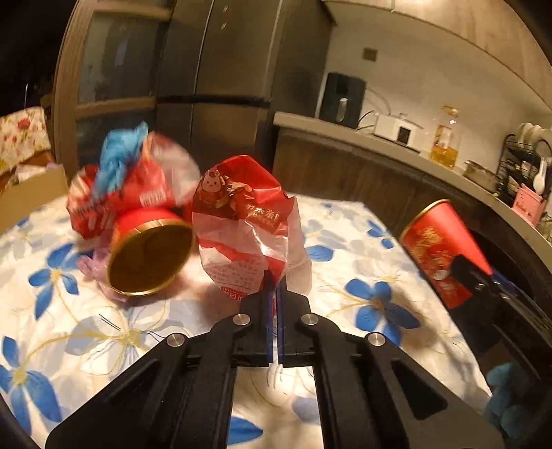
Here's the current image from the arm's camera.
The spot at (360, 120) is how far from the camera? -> Close to 1.05 m.
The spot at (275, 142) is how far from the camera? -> Close to 0.90 m.
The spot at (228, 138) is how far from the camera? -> Close to 0.81 m.
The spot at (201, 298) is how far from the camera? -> Close to 0.18 m.
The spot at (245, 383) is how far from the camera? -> Close to 0.12 m.
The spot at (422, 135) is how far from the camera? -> Close to 0.80 m.
